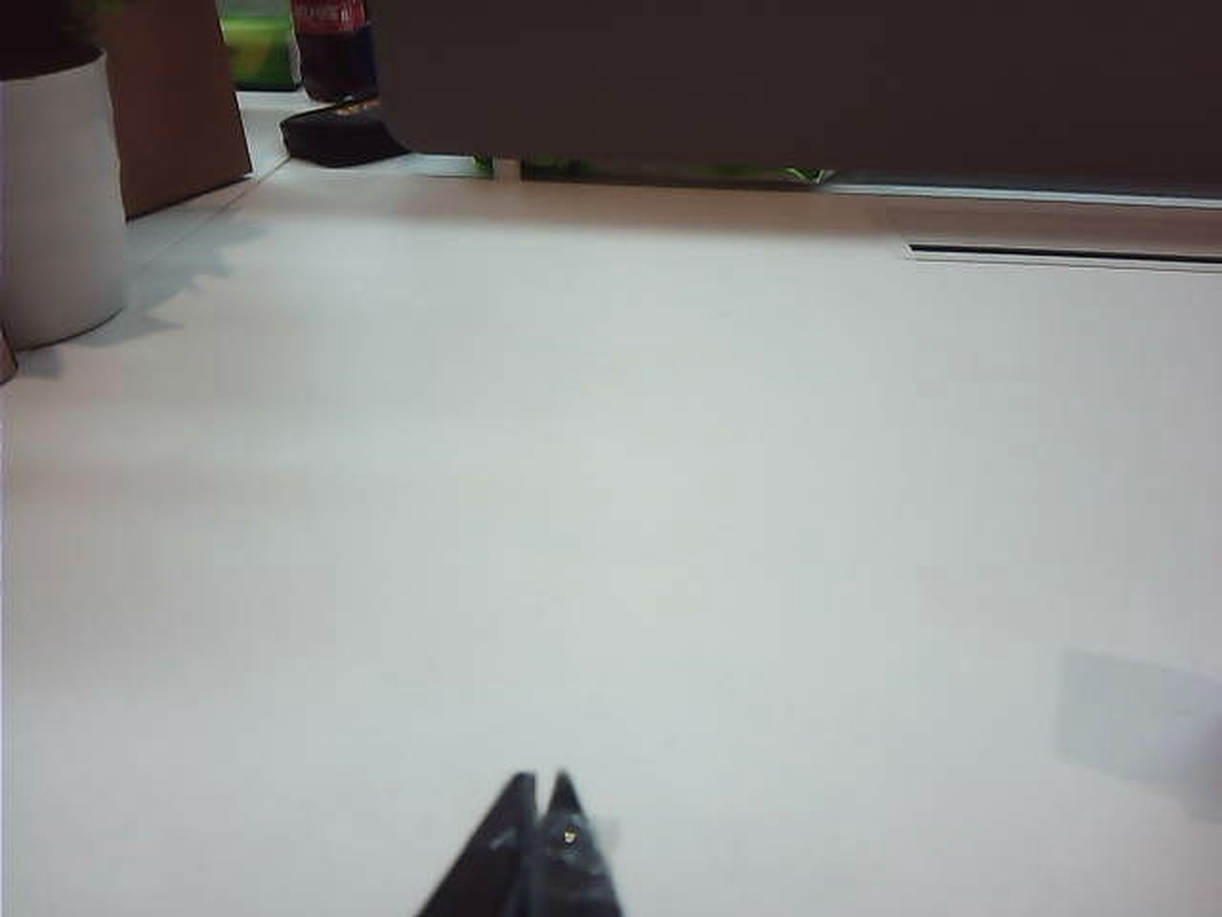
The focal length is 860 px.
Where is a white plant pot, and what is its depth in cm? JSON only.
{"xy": [62, 230], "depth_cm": 44.9}
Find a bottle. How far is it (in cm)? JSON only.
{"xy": [329, 81], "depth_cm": 95.1}
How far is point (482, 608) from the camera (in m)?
0.32
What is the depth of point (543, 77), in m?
0.69
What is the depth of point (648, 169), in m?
0.76
